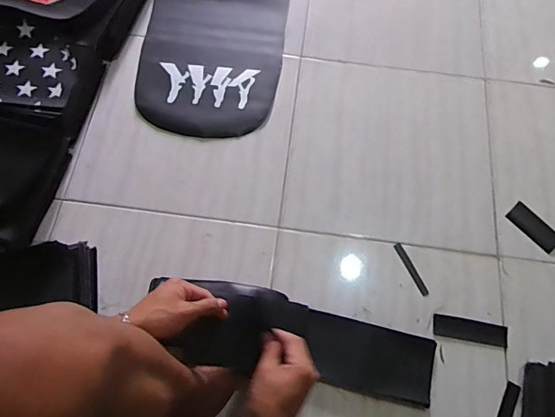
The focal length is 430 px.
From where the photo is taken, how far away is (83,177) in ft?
2.61

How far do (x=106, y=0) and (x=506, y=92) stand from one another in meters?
0.88

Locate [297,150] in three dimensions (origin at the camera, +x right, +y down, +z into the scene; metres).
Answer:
(0.040, -0.114, 0.834)

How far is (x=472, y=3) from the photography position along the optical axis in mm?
992

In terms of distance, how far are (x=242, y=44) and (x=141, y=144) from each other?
1.043 ft

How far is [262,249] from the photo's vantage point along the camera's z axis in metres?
0.77

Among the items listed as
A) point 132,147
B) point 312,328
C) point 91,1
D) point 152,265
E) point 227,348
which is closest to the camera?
point 227,348

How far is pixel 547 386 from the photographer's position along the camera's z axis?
64.2 centimetres

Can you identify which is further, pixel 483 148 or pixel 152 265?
pixel 483 148

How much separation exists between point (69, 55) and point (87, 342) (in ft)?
2.49

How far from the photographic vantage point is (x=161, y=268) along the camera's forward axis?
75.0 centimetres

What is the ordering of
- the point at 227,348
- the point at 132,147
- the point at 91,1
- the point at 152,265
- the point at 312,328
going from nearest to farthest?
the point at 227,348 → the point at 312,328 → the point at 152,265 → the point at 132,147 → the point at 91,1

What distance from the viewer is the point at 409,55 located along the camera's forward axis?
0.94 m

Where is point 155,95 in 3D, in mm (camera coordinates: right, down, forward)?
(-246, -228, 862)

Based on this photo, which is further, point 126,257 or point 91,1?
point 91,1

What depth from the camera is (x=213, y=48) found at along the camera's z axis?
92.4 cm

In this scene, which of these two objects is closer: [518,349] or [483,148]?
[518,349]

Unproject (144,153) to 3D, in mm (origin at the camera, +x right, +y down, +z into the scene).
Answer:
(-256, -106, 823)

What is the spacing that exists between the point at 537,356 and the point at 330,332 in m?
0.35

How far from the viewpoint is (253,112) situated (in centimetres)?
86.9

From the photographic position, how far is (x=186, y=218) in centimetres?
77.0

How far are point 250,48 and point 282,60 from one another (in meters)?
0.08

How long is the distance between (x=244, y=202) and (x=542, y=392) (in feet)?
1.85
